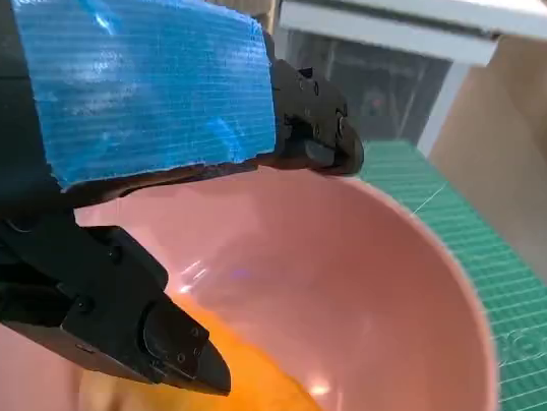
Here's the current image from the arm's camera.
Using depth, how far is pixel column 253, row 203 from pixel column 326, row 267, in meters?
around 0.061 meters
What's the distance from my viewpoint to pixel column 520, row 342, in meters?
around 0.273 meters
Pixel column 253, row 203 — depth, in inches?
around 10.0 inches
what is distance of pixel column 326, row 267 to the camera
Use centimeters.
around 25.0 centimeters
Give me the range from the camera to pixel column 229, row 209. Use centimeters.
around 25.2 centimeters
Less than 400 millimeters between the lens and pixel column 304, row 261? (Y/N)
Y
